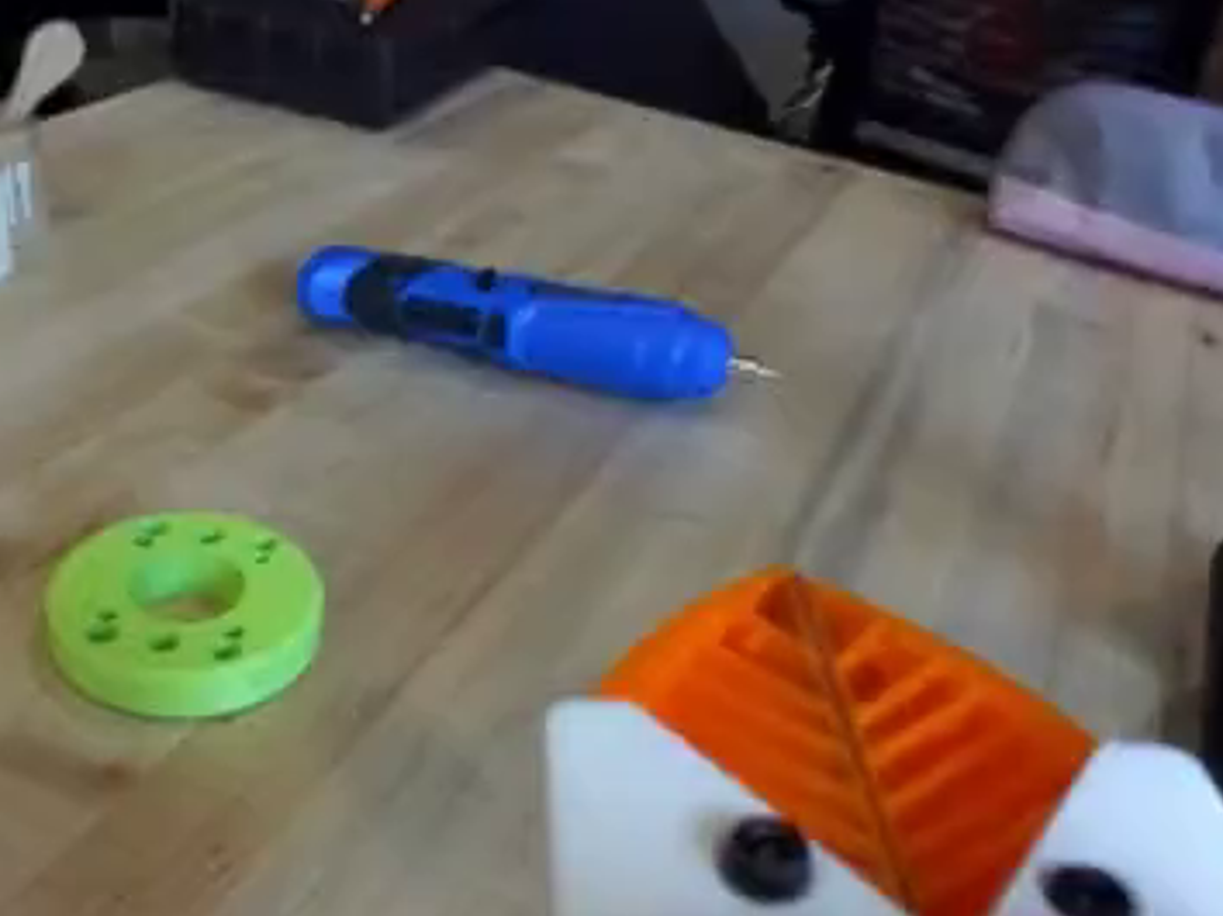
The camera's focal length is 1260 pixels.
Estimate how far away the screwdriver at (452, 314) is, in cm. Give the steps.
Physical size: about 20.6 cm
Opposite edges: (299, 288), (734, 364)
Apparent size = sqrt((734 - 299)^2 + (364 - 288)^2) = 442 px
Depth = focal length * physical size / apparent size = 1260 * 20.6 / 442 = 58.7 cm
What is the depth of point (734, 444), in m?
0.567
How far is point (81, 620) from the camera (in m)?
0.394
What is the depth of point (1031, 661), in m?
0.464
